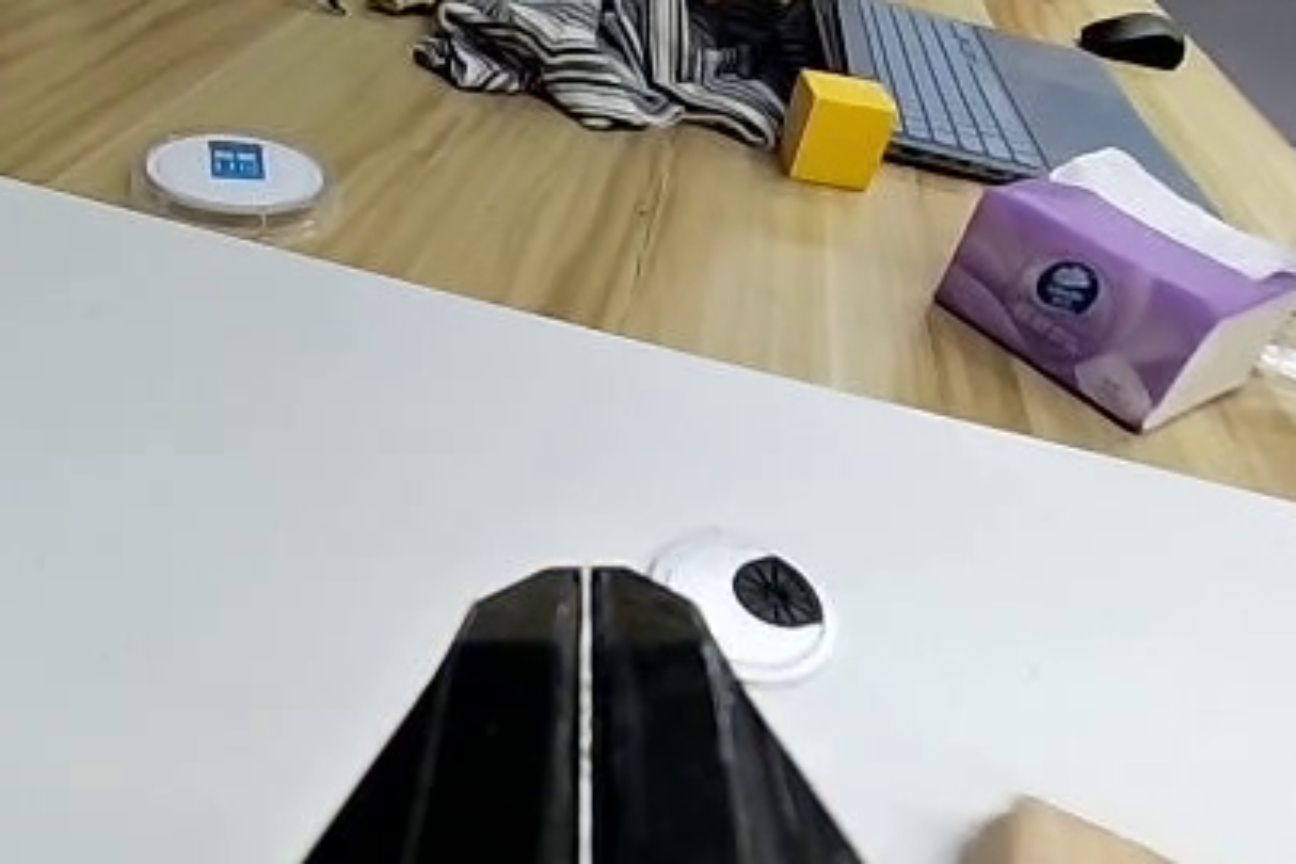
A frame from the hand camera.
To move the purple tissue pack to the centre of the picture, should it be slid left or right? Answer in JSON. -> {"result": "left"}
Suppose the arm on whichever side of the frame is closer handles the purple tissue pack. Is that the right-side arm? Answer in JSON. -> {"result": "yes"}
